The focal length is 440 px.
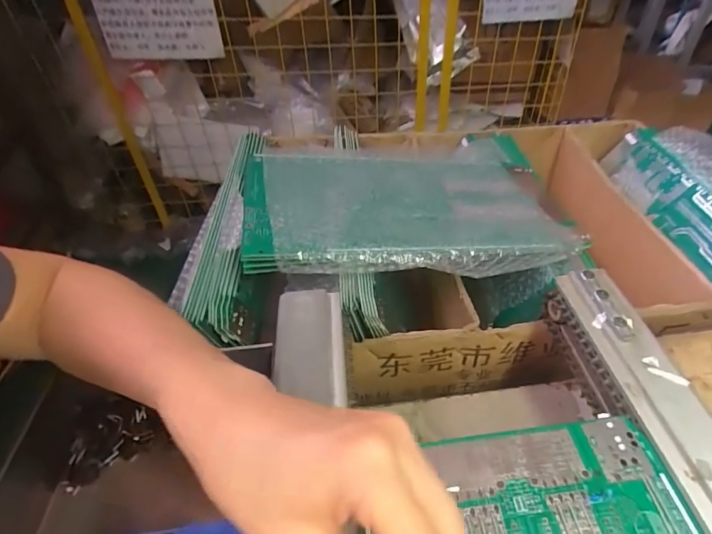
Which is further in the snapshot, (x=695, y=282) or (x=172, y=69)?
(x=172, y=69)

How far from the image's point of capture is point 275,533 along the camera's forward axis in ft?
0.524

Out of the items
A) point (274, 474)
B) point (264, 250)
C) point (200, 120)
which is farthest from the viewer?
point (200, 120)

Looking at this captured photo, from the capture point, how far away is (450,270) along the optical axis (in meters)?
0.413

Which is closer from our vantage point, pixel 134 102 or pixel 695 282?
pixel 695 282

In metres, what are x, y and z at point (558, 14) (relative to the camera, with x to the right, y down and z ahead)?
(0.537, -0.668, 1.100)

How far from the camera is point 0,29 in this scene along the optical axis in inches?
54.63

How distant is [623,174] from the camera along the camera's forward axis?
0.628 metres

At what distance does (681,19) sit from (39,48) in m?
2.689

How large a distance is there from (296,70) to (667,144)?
3.578 feet

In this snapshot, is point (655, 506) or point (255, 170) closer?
point (655, 506)

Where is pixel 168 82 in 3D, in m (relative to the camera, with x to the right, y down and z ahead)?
(-0.557, -0.556, 1.382)

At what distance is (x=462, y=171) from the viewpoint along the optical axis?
0.540 metres

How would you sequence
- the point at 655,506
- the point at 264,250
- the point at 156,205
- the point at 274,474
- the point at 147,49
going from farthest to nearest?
1. the point at 156,205
2. the point at 147,49
3. the point at 264,250
4. the point at 655,506
5. the point at 274,474

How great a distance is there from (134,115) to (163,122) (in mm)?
84

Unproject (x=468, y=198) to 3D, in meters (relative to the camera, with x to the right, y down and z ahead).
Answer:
(0.130, -0.079, 0.490)

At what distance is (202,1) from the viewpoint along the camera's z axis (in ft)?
4.114

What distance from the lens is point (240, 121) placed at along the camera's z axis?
1.392 meters

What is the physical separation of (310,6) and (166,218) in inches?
34.91

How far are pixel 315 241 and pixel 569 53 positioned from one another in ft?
3.853

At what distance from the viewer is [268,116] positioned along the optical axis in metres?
1.488

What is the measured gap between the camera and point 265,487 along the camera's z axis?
162 millimetres

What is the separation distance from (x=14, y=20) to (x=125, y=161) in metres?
0.453
